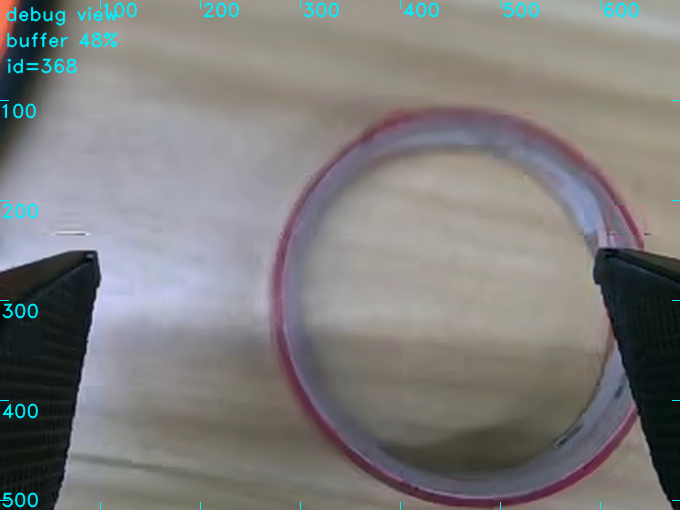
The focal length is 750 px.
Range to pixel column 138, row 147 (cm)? Around 18.0 cm
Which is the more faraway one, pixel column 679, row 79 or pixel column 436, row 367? Pixel column 679, row 79
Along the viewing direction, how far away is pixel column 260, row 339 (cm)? Around 18.1 cm
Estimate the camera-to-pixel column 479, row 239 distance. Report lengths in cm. Around 19.9 cm
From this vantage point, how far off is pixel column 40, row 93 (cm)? Around 17.6 cm
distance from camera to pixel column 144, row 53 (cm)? Around 18.4 cm
